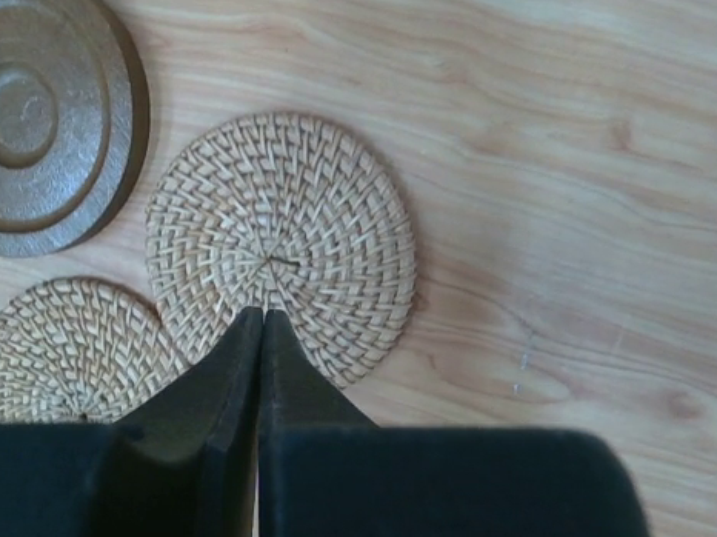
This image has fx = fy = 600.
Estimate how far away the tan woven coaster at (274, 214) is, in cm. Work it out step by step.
True span ≈ 9.7 cm
Edge pixels: (149, 223), (415, 265)
Span in pixels = √((415 − 149)² + (265 − 223)²) = 269 px
Depth = focal length × true span / span in pixels = 600 × 9.7 / 269 = 21.6 cm
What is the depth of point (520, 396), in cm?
19.1
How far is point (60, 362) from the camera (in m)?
0.242
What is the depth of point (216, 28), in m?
0.208
